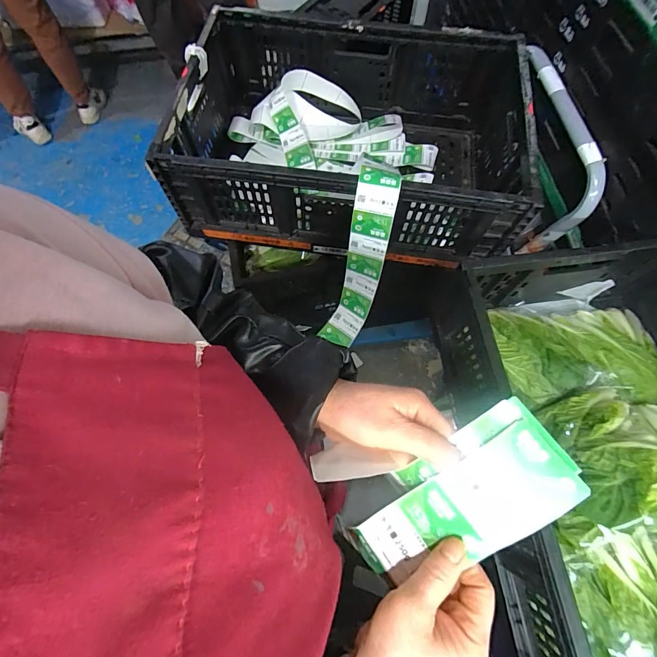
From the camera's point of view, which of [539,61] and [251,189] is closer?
[251,189]

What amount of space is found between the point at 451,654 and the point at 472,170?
2.600 feet

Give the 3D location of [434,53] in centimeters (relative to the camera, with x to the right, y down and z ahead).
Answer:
(20.4, -53.7, 66.4)

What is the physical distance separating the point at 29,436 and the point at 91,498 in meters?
0.036

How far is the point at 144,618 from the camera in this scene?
0.570ft

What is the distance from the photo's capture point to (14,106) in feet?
4.455

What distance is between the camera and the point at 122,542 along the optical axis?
0.553ft

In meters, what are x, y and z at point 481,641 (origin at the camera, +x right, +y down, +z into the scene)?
(0.098, 0.198, 0.268)

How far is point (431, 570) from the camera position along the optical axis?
0.284 metres

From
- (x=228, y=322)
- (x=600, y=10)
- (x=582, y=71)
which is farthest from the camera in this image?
(x=582, y=71)

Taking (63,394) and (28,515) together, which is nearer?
(28,515)

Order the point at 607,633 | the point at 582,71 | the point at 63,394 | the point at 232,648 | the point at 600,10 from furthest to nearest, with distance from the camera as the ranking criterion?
the point at 582,71
the point at 600,10
the point at 607,633
the point at 232,648
the point at 63,394

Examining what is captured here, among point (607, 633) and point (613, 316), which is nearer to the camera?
point (607, 633)

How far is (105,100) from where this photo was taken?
61.51 inches

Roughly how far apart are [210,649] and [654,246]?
679 mm

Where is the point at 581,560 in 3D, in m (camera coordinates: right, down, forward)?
(0.303, 0.271, 0.488)

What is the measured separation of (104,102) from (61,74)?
23.6 centimetres

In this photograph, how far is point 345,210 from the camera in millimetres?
605

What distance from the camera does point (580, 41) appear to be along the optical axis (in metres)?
0.612

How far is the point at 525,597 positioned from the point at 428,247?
524 mm

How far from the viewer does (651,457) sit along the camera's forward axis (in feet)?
1.644

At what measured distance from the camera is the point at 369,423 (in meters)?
0.290

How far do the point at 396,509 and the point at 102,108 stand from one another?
198.2 cm
